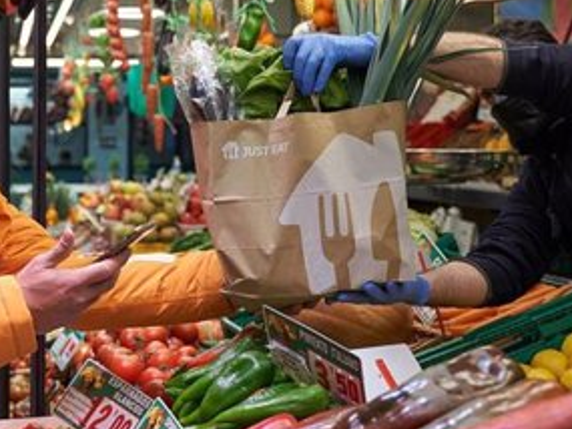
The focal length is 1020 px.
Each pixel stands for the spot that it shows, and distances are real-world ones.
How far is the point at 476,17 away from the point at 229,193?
15.1 feet

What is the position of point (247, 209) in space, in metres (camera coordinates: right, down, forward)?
(-0.07, -0.01, 1.84)

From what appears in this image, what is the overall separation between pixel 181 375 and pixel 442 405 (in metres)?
1.34

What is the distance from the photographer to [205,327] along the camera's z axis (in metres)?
3.68

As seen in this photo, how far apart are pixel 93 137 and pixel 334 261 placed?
2679cm

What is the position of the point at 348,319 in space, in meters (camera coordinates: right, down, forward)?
(0.14, 0.24, 2.42)

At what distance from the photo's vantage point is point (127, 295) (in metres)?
2.56

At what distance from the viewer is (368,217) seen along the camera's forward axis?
185cm

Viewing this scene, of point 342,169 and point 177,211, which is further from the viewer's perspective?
point 177,211

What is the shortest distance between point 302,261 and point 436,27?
1.72 feet

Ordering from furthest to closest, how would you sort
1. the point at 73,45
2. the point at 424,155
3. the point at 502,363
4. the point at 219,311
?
1. the point at 73,45
2. the point at 424,155
3. the point at 219,311
4. the point at 502,363

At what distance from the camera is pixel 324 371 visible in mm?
2123

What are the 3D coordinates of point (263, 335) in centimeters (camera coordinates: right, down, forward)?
(-6, 31, 265)

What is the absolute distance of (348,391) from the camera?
6.54 ft

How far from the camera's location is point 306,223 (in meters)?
1.83

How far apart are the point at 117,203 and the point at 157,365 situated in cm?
509

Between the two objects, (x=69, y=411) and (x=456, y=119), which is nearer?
(x=69, y=411)

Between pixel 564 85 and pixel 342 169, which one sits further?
pixel 564 85

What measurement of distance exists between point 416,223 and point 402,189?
220cm

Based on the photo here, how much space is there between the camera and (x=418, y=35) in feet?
6.42

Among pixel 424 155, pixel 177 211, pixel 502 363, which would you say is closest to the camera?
pixel 502 363

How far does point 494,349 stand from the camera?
1.65 meters

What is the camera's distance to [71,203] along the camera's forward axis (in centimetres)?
975
